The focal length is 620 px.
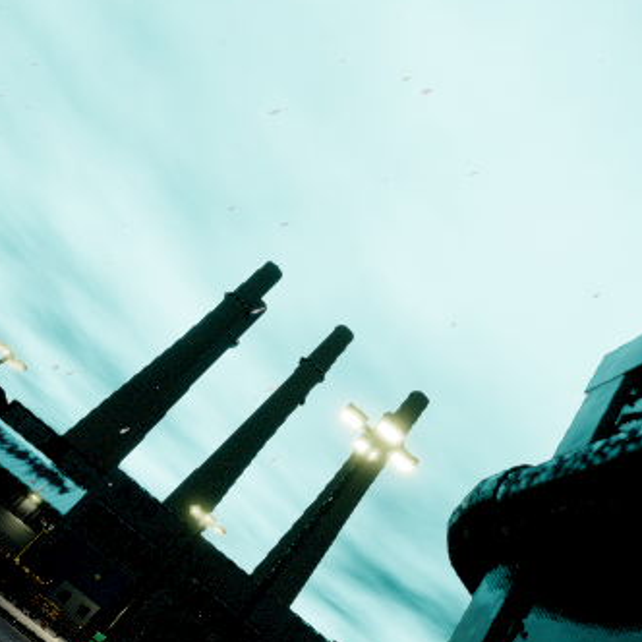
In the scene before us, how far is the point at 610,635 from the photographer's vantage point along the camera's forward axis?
5596 millimetres

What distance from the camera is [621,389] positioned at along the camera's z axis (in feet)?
30.9

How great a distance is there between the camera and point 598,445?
5.97 meters

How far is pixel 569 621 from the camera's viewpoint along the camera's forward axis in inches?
249

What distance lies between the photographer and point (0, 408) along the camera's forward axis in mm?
57563

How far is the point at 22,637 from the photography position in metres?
27.4

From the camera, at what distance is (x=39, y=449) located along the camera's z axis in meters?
54.0

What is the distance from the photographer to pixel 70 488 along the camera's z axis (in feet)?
162

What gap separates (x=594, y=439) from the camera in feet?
29.1
